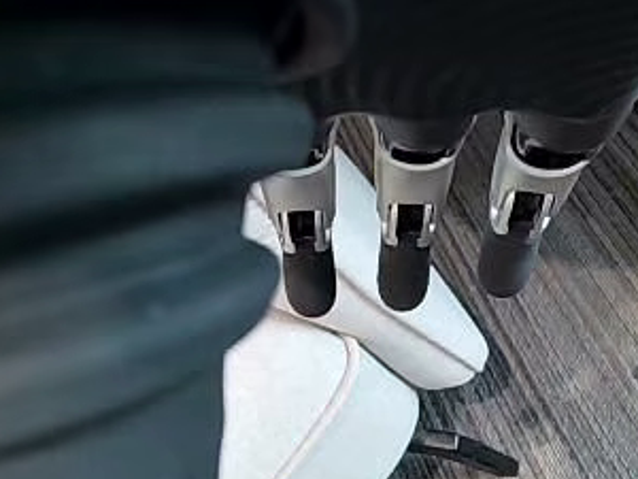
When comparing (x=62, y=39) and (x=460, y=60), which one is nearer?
(x=62, y=39)

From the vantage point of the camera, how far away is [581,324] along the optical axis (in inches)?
25.45

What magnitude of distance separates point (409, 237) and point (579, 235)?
598 mm

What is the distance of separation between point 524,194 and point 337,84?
0.229 feet

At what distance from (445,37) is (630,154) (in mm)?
708

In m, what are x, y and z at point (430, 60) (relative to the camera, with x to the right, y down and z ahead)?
(0.012, -0.020, 0.074)

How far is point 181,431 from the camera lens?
0.215ft

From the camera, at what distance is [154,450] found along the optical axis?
6.3 cm

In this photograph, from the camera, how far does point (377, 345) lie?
42.3 centimetres

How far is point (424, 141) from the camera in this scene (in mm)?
115

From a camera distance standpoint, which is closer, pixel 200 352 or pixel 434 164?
pixel 200 352

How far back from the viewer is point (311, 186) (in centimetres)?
13.5

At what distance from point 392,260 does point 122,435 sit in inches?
4.29

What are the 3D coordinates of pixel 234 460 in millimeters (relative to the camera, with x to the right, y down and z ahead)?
(-53, 137, 390)

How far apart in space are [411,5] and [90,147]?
1.34 inches

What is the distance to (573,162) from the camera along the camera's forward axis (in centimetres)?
12.0

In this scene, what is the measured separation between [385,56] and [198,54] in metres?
0.024

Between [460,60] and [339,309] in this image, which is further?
[339,309]

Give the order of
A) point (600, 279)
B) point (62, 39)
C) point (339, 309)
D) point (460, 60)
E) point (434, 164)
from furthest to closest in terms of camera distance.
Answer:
point (600, 279) > point (339, 309) > point (434, 164) > point (460, 60) > point (62, 39)

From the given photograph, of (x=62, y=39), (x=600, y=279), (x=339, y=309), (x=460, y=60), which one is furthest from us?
(x=600, y=279)

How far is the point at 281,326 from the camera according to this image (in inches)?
15.70

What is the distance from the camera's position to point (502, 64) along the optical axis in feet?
0.245

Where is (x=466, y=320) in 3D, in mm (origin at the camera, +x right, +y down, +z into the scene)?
(120, 66, 514)
